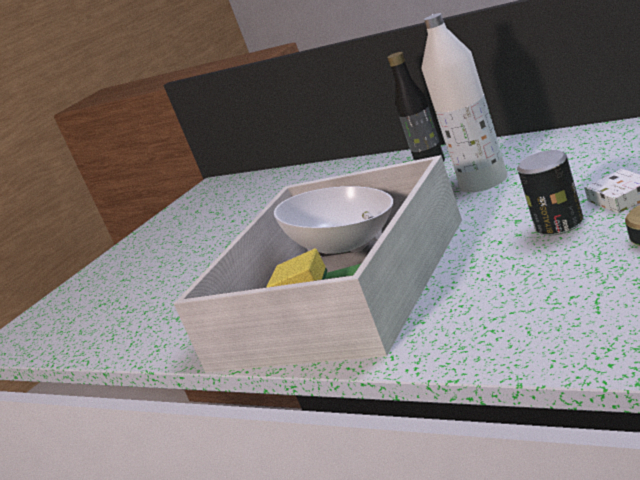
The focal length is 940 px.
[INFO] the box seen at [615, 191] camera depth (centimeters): 141
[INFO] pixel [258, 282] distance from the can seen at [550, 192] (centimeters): 49
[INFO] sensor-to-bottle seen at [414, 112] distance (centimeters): 182
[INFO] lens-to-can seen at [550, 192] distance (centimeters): 137
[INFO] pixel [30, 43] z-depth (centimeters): 394
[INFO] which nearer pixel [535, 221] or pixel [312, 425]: pixel [312, 425]
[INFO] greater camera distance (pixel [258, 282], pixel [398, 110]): pixel [398, 110]
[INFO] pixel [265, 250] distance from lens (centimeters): 157
